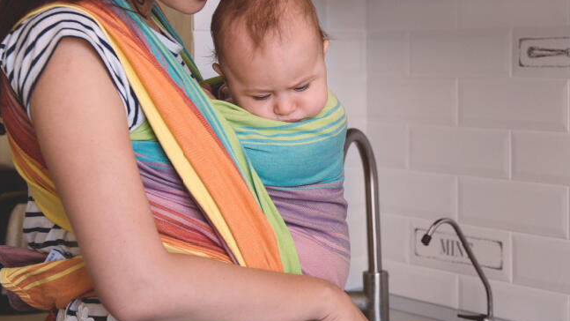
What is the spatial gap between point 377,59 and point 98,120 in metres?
1.27

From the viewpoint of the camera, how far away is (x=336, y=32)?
222cm

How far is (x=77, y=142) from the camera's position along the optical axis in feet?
3.37

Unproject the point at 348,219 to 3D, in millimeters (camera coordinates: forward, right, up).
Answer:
(2269, 133, -123)

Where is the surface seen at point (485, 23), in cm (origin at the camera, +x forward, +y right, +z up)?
(198, 37, 25)

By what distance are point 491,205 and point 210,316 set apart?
3.27ft

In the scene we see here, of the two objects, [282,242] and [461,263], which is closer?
[282,242]

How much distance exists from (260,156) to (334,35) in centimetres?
99

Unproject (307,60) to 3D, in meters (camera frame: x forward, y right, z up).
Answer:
(1.26, 0.03, 0.12)

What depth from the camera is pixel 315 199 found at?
1331mm

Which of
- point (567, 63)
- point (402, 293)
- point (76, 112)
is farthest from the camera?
point (402, 293)

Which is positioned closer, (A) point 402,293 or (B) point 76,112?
(B) point 76,112

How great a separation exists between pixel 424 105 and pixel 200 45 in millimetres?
462

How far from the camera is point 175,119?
1.14 metres

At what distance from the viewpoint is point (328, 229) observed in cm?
134

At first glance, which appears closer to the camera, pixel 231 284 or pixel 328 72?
pixel 231 284

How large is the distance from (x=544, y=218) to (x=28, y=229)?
96cm

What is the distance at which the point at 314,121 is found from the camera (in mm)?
1291

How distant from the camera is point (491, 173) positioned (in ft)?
6.51

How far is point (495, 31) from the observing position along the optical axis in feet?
6.43

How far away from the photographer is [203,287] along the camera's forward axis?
1.09 m

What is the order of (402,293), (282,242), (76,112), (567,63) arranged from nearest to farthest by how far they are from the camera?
(76,112) < (282,242) < (567,63) < (402,293)

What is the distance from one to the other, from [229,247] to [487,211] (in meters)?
0.93
